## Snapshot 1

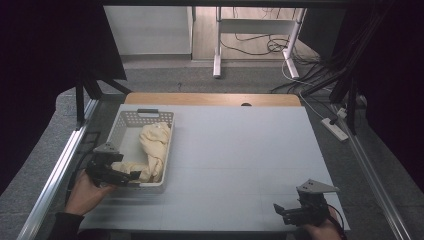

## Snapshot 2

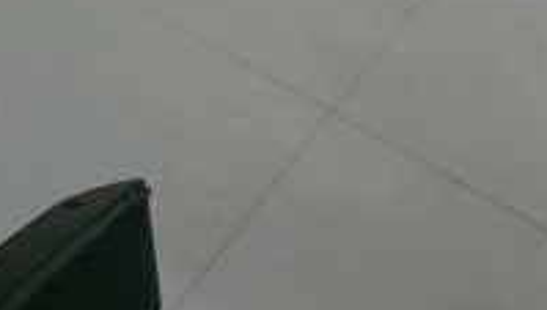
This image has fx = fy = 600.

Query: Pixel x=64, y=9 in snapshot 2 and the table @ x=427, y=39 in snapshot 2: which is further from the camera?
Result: pixel x=64, y=9 in snapshot 2
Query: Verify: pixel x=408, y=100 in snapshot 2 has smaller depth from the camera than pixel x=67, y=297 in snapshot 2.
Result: no
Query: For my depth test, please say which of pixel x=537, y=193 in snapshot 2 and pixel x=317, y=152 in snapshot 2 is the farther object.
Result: pixel x=317, y=152 in snapshot 2
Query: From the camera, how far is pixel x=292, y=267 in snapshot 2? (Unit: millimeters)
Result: approximately 161 mm
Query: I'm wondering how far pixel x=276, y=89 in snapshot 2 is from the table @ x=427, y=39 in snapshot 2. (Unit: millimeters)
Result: approximately 50 mm
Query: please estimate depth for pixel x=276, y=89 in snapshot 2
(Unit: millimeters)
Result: approximately 189 mm
